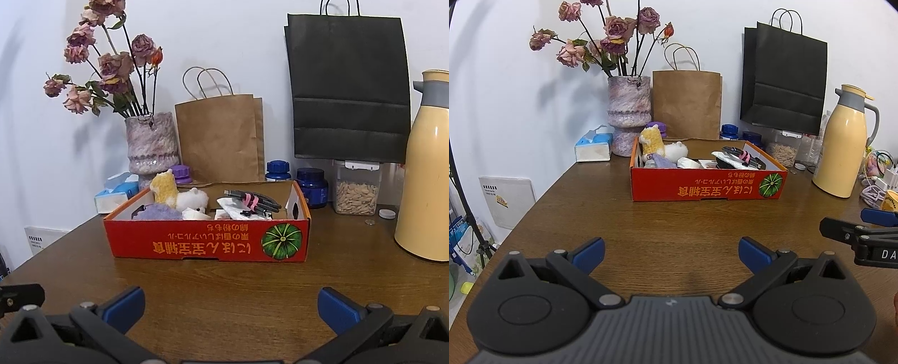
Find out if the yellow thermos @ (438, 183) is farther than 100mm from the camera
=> yes
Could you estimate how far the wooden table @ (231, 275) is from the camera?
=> around 347mm
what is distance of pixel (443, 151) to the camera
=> around 294mm
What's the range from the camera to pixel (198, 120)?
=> around 624mm
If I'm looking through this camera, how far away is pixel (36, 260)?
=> around 419mm
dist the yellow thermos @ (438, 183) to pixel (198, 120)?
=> around 517mm
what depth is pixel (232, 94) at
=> around 641mm
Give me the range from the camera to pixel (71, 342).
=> around 66mm
